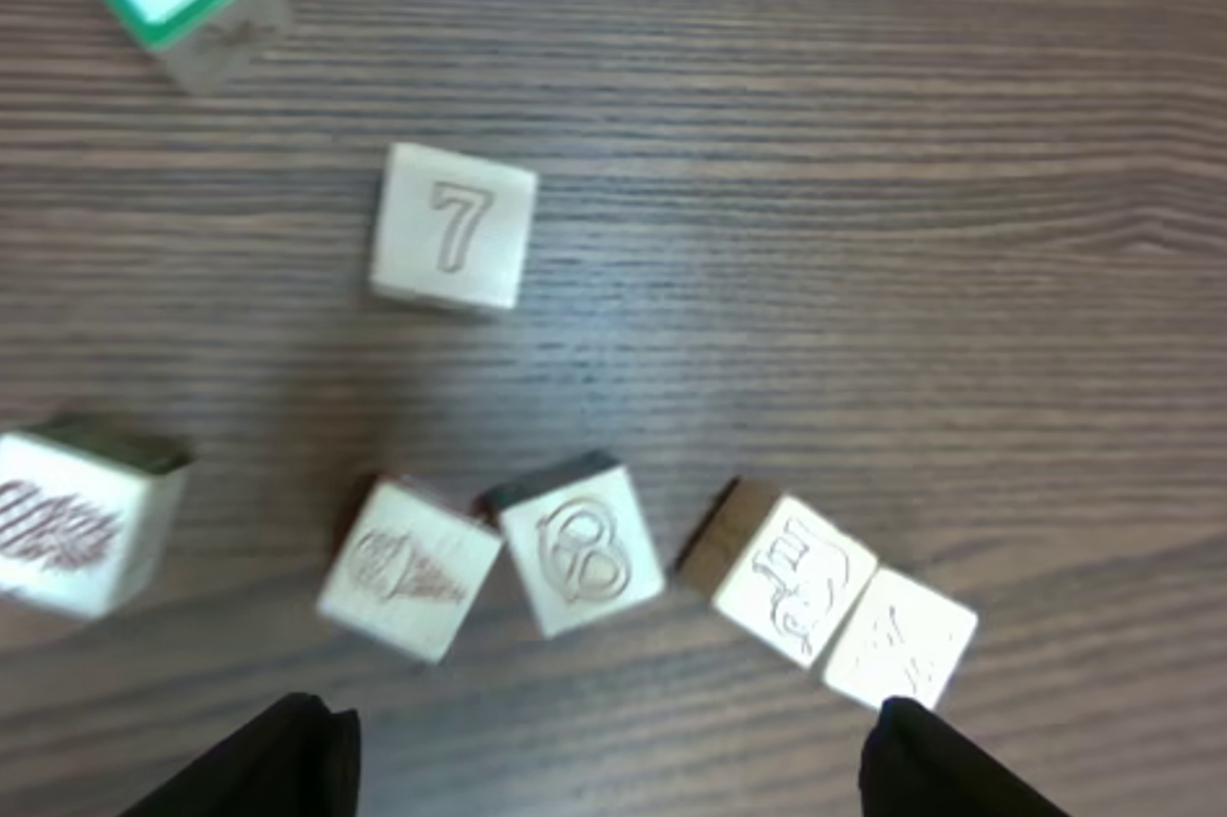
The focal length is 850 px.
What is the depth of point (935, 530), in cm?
23.1
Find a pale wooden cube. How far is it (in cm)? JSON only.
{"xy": [457, 206], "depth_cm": 17.2}
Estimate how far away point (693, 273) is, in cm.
21.4
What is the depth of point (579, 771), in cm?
22.1
